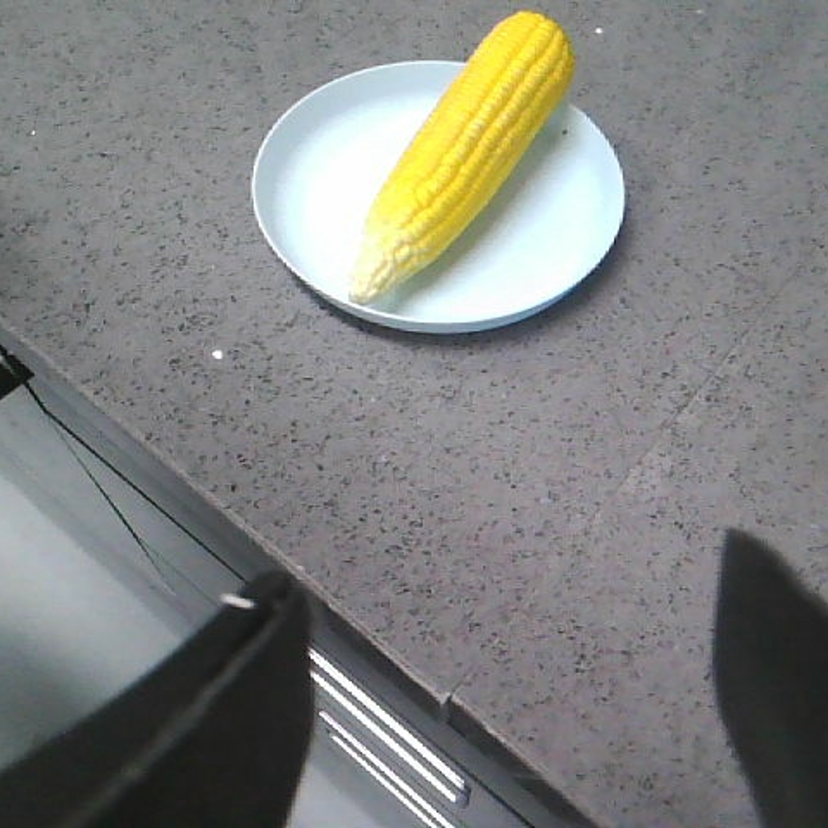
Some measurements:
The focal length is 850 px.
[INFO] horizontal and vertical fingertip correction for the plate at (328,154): 9.8 centimeters left, then 3.1 centimeters up
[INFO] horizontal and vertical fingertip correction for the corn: 2.2 centimeters left, then 3.9 centimeters up
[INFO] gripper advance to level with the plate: 37.0 centimeters
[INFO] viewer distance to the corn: 39.7 centimeters
